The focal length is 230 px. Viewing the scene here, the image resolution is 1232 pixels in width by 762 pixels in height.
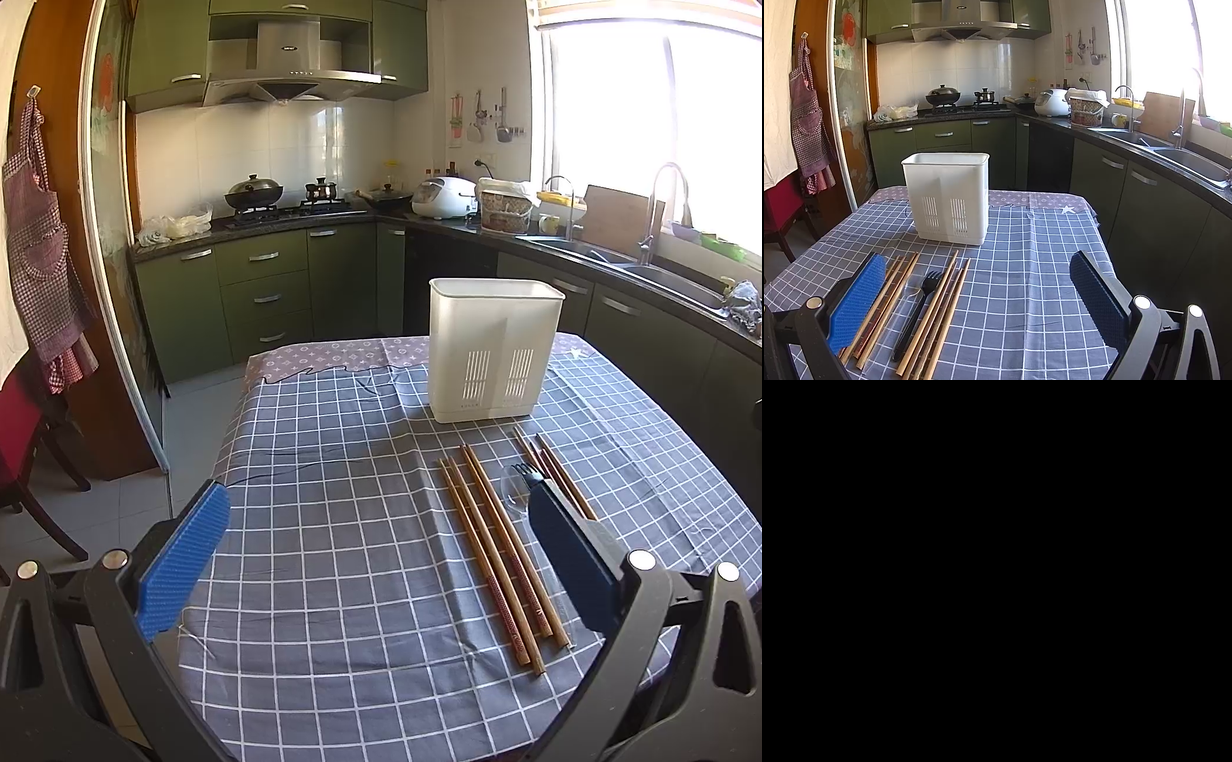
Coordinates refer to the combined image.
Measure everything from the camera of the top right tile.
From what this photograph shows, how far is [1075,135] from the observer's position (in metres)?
1.120

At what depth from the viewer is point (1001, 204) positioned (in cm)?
55.5

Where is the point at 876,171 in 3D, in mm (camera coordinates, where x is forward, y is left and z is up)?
(1765, 1043, 167)

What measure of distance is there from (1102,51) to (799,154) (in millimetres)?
2219

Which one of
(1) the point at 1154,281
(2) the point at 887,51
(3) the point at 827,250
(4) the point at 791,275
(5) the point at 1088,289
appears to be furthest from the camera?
(2) the point at 887,51

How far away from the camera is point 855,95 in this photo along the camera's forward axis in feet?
4.534

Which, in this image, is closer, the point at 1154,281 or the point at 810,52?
the point at 1154,281

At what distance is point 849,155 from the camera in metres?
1.256

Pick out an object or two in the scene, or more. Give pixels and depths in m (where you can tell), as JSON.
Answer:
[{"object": "blue-and-white checked tablecloth", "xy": [1032, 281], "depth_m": 0.328}, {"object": "white slotted utensil holder", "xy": [948, 197], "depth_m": 0.369}, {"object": "black plastic fork", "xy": [918, 308], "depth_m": 0.270}, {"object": "sink", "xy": [1173, 152]}]

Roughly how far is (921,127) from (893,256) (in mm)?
1565

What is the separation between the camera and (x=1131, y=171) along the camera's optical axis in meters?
0.762

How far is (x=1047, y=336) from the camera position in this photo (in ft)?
0.775

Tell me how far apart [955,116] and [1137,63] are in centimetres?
153.8

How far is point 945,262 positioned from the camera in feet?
1.191

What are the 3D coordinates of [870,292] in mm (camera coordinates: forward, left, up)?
(85, 58, -47)

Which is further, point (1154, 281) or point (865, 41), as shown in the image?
point (865, 41)

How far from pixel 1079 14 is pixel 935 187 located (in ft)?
6.776

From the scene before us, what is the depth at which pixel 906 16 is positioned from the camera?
1.440 meters
